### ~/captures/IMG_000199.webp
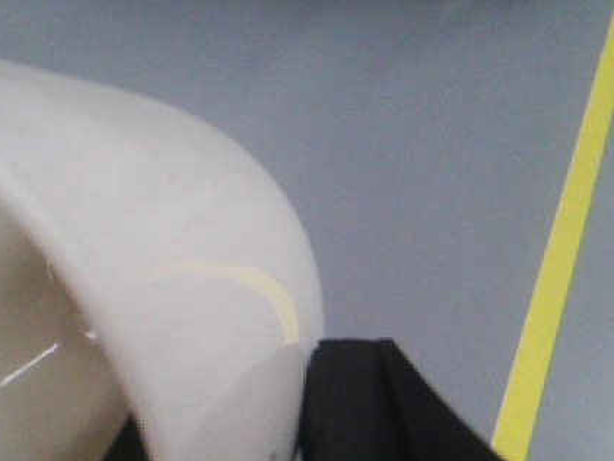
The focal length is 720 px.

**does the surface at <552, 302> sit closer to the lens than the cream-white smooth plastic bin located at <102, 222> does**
no

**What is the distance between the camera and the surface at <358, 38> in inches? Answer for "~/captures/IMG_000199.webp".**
70.2

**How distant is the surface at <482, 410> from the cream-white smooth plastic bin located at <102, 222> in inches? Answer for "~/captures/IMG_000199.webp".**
45.6

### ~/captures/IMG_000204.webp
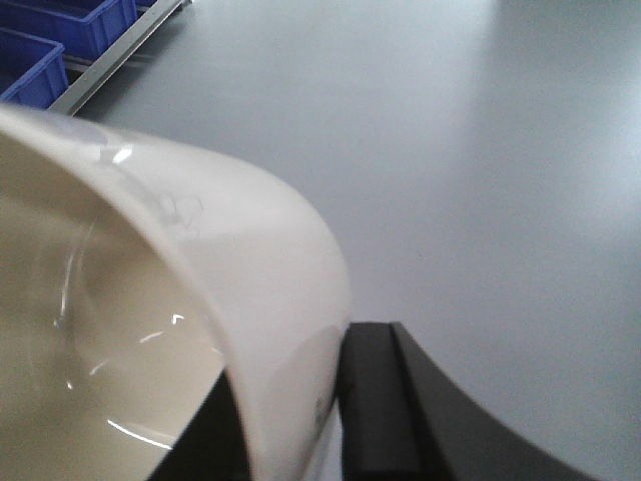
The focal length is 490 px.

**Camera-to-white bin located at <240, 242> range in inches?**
3.6

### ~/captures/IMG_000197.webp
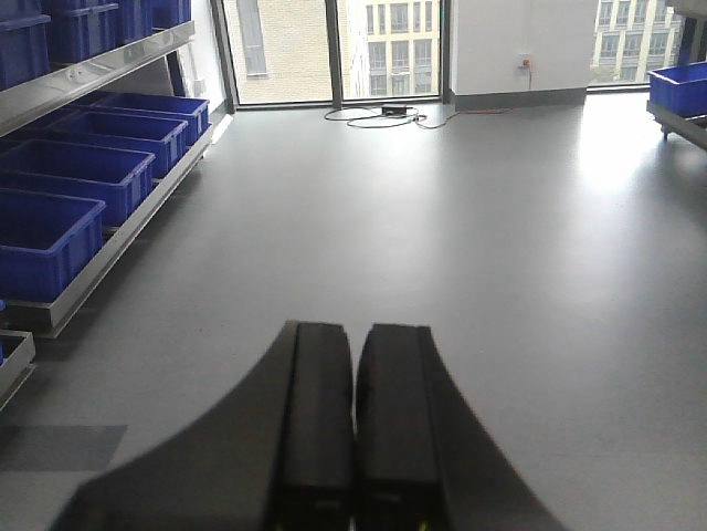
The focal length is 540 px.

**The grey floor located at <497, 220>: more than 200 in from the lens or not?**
no

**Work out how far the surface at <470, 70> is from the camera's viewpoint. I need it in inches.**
140.5

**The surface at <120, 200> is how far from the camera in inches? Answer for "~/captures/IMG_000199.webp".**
3.6

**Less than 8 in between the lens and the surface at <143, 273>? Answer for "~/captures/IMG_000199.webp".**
yes

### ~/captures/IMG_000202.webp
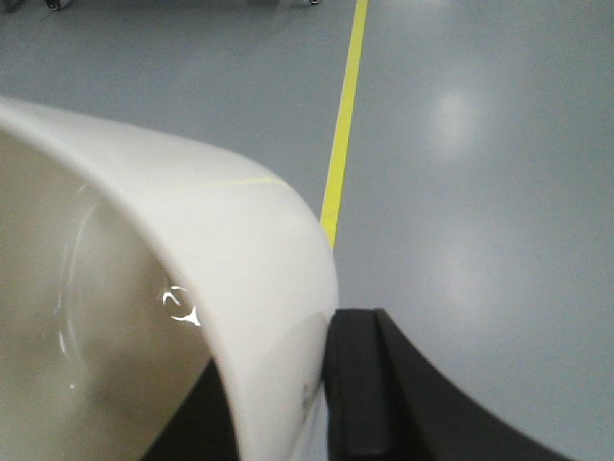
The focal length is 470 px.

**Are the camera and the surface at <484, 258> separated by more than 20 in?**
yes

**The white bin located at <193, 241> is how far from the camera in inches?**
3.5

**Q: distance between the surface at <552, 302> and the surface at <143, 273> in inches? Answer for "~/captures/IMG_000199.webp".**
50.4

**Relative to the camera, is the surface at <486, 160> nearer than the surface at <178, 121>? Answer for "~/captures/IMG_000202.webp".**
yes

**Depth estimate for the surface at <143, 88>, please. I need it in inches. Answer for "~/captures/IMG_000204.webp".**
80.7

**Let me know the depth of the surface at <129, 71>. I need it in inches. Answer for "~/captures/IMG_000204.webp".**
84.2

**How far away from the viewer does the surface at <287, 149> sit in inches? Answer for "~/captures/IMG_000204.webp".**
67.8

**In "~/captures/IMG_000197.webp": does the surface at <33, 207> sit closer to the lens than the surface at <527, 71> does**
yes

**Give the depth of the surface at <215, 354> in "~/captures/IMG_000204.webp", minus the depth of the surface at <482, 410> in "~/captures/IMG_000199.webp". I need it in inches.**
-39.5

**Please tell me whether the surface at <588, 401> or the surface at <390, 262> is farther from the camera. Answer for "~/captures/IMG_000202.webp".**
surface at <390, 262>

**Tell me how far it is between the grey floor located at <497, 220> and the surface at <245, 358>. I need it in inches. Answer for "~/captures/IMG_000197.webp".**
46.2

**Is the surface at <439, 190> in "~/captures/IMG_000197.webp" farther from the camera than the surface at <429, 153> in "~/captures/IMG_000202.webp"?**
yes

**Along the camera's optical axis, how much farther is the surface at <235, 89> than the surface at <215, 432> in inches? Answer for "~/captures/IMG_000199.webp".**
63.1

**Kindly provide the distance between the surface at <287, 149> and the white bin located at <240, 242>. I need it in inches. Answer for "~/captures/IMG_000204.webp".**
65.1

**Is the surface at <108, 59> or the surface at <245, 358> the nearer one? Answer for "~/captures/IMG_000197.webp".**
surface at <245, 358>

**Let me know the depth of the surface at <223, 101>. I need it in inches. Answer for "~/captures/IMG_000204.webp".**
76.4

